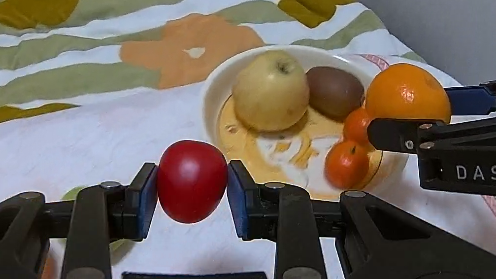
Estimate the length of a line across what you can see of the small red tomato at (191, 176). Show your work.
Physical span: about 3.3 cm
Opposite edges: (191, 140), (191, 223)
Span in the image = 223 - 140 = 83 px
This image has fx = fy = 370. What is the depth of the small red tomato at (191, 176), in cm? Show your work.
Depth = focal length * physical span / span in the image = 370 * 3.3 / 83 = 14.7 cm
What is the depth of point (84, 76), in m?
0.668
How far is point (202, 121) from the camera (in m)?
0.310
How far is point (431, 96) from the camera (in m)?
0.182
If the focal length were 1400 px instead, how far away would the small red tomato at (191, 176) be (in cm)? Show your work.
Depth = focal length * physical span / span in the image = 1400 * 3.3 / 83 = 55.7 cm
